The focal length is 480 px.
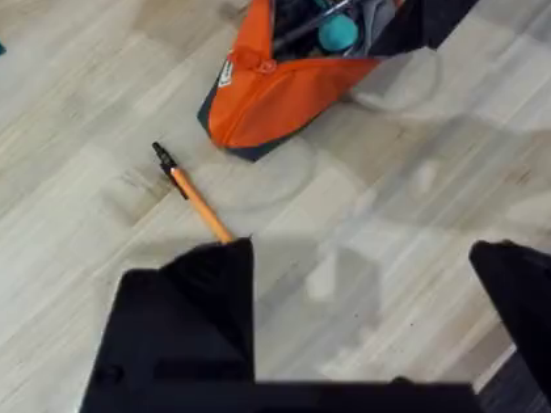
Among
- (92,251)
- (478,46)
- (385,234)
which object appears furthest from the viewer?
(478,46)

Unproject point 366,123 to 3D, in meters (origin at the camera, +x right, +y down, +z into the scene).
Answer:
(0.095, -0.086, 0.507)

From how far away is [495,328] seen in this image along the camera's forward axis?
0.494 meters

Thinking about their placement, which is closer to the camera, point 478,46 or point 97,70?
point 97,70

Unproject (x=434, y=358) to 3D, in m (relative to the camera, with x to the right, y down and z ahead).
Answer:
(0.159, 0.152, 0.481)

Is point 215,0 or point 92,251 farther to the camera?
point 215,0

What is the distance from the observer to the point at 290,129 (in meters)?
0.470

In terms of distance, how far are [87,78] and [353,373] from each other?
395mm

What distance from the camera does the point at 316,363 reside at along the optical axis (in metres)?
0.466

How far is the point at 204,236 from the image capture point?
1.538ft

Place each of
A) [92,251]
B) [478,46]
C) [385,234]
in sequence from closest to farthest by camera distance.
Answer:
[92,251]
[385,234]
[478,46]

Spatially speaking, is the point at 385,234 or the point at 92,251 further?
the point at 385,234

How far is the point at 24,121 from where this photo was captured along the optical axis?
462mm

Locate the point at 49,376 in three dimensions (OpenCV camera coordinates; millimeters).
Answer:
(-210, 159, 432)

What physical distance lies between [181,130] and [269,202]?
0.115m

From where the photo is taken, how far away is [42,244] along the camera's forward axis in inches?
17.64

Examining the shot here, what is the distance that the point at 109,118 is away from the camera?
1.551 ft

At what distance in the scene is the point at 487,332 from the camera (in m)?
0.492

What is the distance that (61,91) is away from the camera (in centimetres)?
47.0

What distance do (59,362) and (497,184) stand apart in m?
0.475

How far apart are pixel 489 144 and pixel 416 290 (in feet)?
0.578

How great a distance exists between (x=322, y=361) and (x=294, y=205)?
6.14 inches

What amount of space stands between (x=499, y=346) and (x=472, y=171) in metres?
0.182
